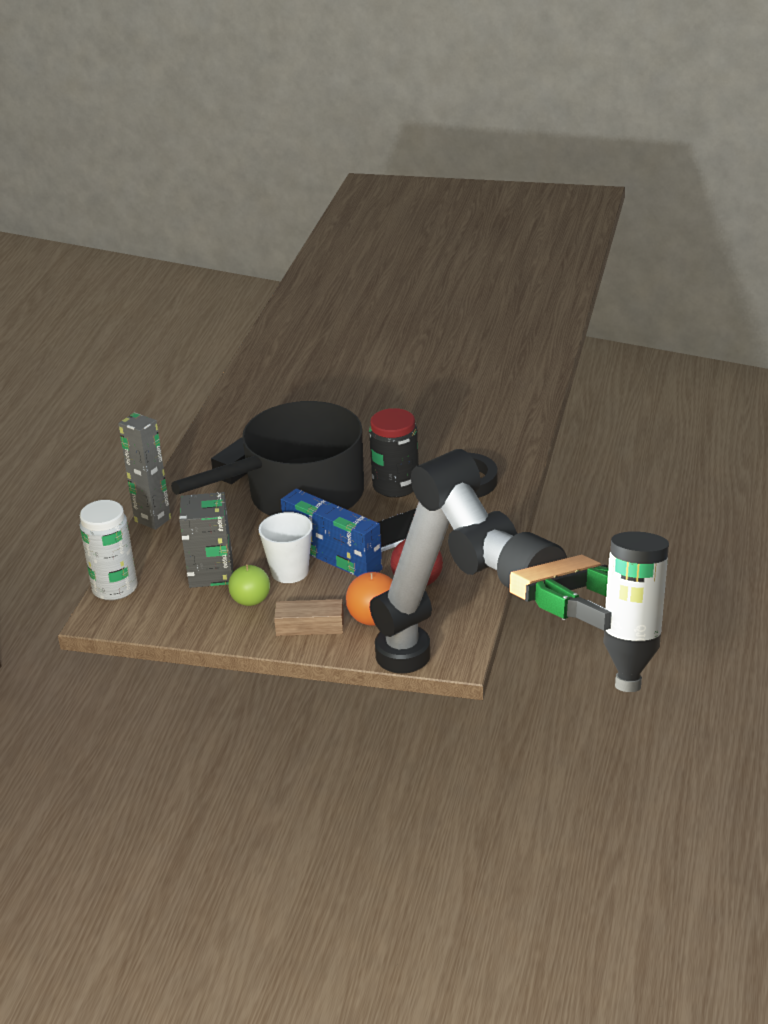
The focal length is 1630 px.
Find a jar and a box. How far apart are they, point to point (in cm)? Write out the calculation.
Jar: pixel (393, 451), depth ≈ 268.9 cm
Box: pixel (145, 470), depth ≈ 263.8 cm
Difference in the image plane ≈ 40.2 cm
Depth difference = 268.9 − 263.8 = 5.1 cm
Straight-line distance = √(difference in the image plane² + depth difference²) = √(40.2² + 5.1²) = 40.5 cm
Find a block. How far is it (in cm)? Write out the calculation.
Location: (309, 617)
Edge pixels: (274, 618), (343, 616)
Size in the image = √((343 − 274)² + (618 − 616)²) = 69 px
True size ≈ 10.3 cm
Depth = focal length × true size / size in the image = 1630 × 10.3 / 69 = 243.3 cm
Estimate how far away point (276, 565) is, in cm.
254.5
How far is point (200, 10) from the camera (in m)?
4.969
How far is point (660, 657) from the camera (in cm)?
372.9
